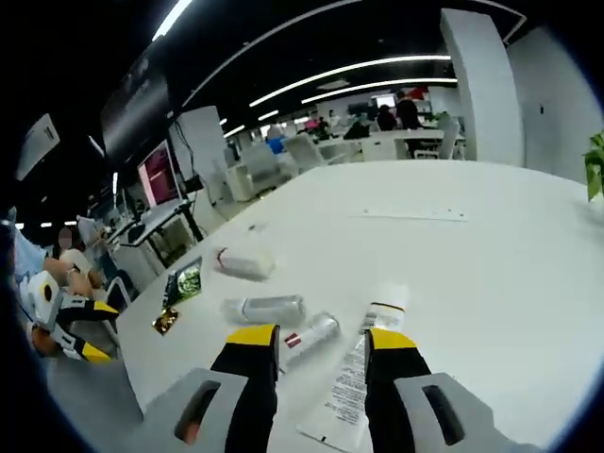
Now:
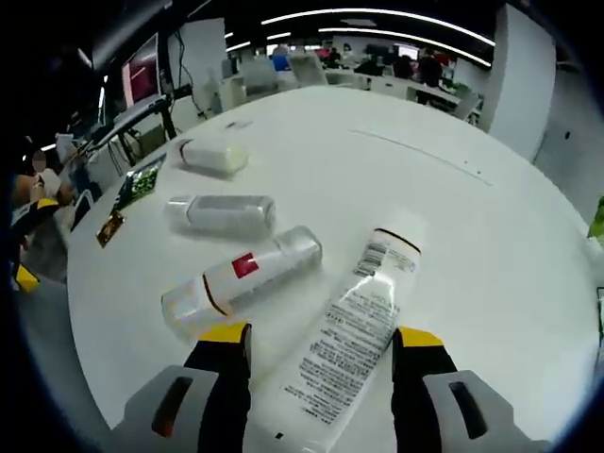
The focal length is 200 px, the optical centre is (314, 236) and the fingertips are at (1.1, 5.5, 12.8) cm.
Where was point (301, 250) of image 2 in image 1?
[325, 326]
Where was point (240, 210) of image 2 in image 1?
[281, 306]
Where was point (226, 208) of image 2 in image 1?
[271, 306]
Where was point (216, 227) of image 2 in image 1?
[266, 319]
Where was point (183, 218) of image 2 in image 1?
[240, 315]
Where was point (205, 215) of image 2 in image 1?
[256, 312]
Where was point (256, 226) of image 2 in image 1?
[294, 315]
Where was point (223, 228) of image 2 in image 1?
[271, 320]
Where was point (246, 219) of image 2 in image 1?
[286, 311]
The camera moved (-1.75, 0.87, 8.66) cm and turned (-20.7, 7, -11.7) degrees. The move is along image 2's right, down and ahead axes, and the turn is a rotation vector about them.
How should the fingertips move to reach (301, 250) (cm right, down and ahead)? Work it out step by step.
In image 1: (325, 326)
Lens distortion: too large to triangulate
Depth ~ 13.4 cm
Right of the camera = (x - centre x) * depth / focal length = (301 - 314) * 13.4 / 200 = -0.9 cm
Down from the camera = (y - centre y) * depth / focal length = (250 - 236) * 13.4 / 200 = 0.9 cm
From the fingertips = (right, down, depth) - fingertips = (-0.9, 0.9, 13.4) - (1.1, 5.5, 12.8) = (-2.0, -4.6, 0.6) cm
Between the fingers? no
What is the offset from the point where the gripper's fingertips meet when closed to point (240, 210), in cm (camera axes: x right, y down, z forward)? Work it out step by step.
In image 1: (281, 306)
Lens distortion: too large to triangulate
Depth ~ 15.4 cm
Right of the camera ~ -6.0 cm
Down from the camera ~ -2.1 cm
From the fingertips = (right, down, depth) - fingertips = (-6.0, -2.1, 15.4) - (1.1, 5.5, 12.8) = (-7.1, -7.6, 2.6) cm
Between the fingers? no
